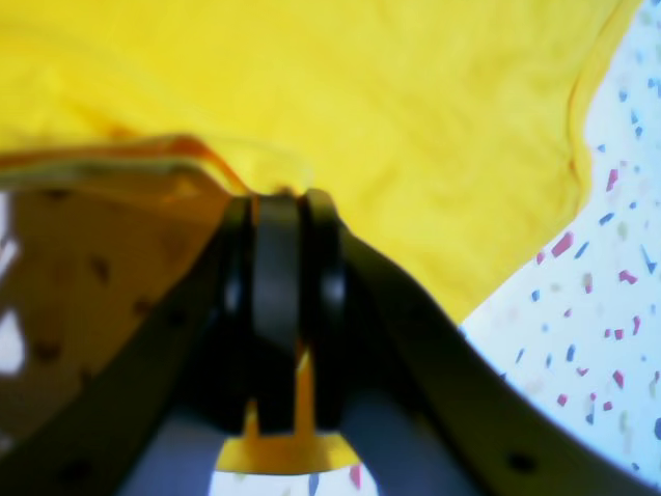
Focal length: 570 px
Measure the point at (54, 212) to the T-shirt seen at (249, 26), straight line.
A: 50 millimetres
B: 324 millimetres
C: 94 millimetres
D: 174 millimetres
C
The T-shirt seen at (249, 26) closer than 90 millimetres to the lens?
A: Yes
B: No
B
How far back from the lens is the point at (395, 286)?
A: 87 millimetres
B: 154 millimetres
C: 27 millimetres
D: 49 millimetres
A
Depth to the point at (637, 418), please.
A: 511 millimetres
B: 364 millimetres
B
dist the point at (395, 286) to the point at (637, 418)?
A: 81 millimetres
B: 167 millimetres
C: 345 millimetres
C
